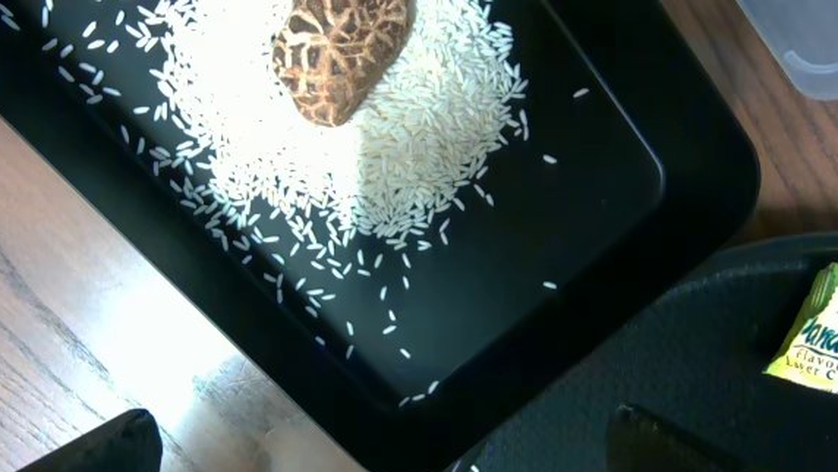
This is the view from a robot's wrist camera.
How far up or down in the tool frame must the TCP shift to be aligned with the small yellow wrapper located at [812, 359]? down 0.063 m
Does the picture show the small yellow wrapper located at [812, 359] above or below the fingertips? above
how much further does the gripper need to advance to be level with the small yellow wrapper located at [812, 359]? 0.106 m
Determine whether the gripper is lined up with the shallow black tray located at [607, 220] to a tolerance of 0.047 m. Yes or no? no
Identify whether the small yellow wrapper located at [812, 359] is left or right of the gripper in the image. right
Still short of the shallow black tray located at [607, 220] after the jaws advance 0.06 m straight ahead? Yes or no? yes
